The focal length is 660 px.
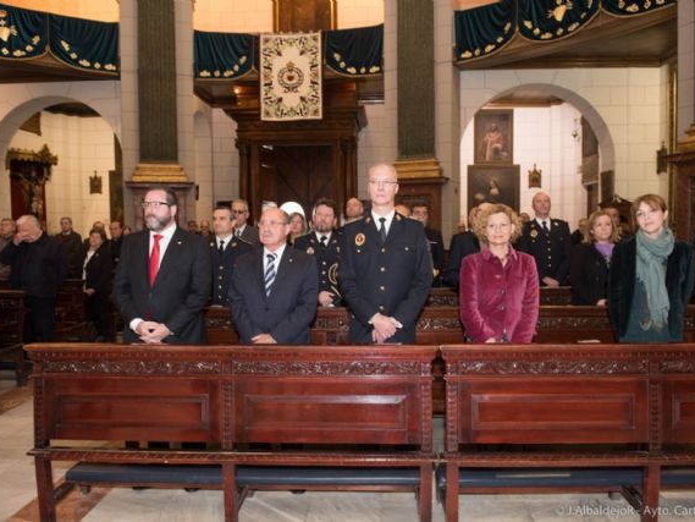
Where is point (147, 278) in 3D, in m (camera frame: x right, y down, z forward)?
(-1.13, 0.10, 3.76)

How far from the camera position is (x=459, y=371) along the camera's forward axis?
3.04 metres

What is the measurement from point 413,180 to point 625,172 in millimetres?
4430

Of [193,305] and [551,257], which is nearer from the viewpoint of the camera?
[193,305]

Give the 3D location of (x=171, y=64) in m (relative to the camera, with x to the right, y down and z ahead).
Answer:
(-2.78, -3.11, 10.53)

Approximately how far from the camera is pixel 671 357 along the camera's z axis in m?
3.04

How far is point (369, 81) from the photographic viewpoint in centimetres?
1332

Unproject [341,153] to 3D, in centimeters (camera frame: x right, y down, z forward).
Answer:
(-12, -218, 1349)

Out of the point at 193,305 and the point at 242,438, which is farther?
the point at 193,305

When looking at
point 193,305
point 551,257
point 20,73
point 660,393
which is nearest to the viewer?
point 660,393

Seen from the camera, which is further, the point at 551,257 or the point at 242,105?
the point at 242,105

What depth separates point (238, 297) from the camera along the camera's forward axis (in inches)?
147

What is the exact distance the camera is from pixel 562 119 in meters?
15.7

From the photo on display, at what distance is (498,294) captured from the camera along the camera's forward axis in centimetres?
358

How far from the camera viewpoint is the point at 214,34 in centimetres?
1147

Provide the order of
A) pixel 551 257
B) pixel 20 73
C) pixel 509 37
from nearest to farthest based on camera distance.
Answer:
pixel 551 257, pixel 509 37, pixel 20 73

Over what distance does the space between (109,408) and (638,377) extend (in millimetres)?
2480

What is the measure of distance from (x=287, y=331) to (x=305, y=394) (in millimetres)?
570

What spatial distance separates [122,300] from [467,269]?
194cm

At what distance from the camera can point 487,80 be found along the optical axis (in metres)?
11.7

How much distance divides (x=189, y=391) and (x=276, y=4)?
12444 mm

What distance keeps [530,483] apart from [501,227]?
1309 millimetres

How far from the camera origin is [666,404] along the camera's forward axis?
3043 mm
